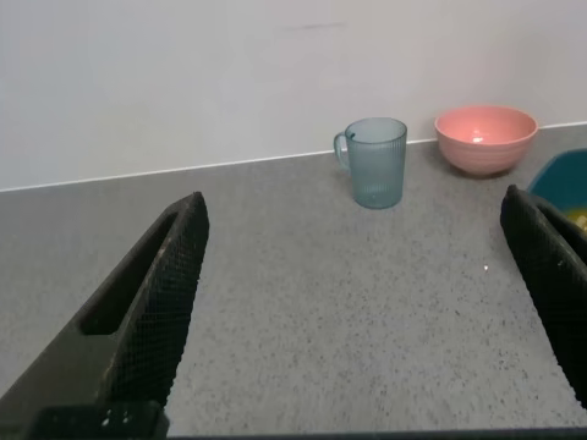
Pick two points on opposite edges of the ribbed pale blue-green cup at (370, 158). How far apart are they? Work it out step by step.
Actual size ≈ 13.0 cm
Opposite edges: (370, 119), (370, 208)
Size in the image = 208 - 119 = 89 px
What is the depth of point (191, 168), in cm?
76.0
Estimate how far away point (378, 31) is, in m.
0.627
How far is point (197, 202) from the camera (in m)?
0.114
